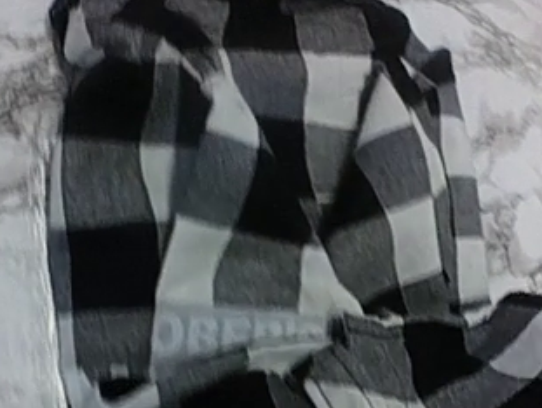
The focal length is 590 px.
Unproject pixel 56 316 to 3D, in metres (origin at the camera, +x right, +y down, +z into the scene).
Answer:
(-0.085, 0.042, 0.220)

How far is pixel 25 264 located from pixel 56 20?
110mm

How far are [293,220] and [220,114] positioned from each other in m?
0.06

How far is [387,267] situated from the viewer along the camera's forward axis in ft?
0.92

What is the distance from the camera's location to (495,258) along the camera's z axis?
34.0cm

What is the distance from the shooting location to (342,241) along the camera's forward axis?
0.900ft

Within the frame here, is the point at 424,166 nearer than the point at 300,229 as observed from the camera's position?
No

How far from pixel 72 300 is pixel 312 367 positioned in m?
0.10

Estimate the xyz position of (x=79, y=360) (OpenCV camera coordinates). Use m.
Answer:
(-0.075, 0.059, 0.215)

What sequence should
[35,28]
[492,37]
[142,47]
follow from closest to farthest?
[142,47], [35,28], [492,37]

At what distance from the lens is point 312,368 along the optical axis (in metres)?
0.24

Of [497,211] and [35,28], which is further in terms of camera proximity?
[497,211]

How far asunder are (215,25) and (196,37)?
0.121 ft

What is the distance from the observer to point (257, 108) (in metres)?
0.28

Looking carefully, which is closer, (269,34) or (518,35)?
(269,34)

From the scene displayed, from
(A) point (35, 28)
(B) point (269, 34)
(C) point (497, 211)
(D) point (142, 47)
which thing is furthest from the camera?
(C) point (497, 211)

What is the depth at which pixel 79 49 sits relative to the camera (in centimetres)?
23.3

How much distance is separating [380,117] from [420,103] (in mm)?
32

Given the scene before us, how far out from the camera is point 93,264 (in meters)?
0.22

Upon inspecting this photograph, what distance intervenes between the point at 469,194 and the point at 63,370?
22.9 cm

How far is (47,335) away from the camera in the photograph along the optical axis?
0.717ft

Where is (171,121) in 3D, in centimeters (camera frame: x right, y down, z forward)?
(-3.9, -3.3, 22.9)

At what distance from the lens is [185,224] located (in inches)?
9.14
